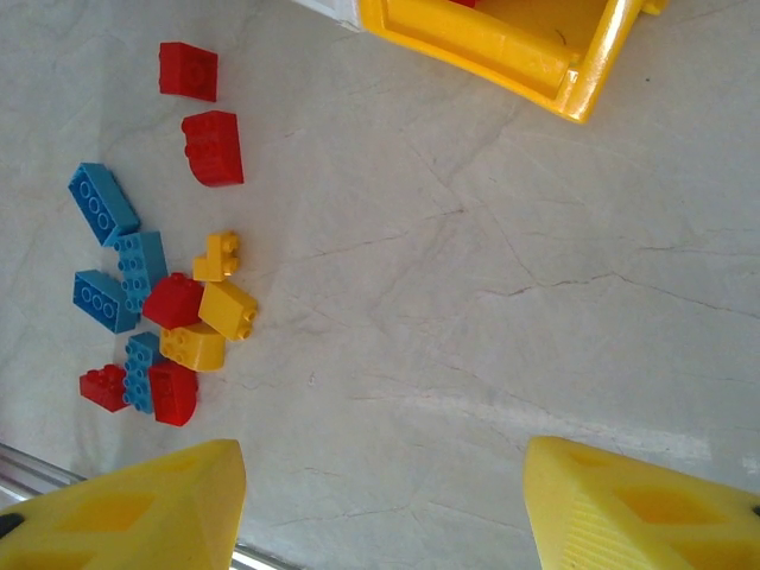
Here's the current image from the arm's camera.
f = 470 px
Scanning the photo from its right edge to its left, does the centre come after or before the yellow lego located at <220, 261>?
Before.
If tape were laid horizontally from the left edge of the picture, which would it reach only using more tape, the blue brick located at <103, 204> or the yellow brick located at <228, 308>?
The yellow brick.
After a left-right flip of the picture, where would the blue brick located at <103, 204> sit relative to the yellow brick located at <228, 308>: right or left?
Right.
Poking the yellow lego located at <220, 261> so it moves away from the image's vertical centre line: left or right side?
Right.
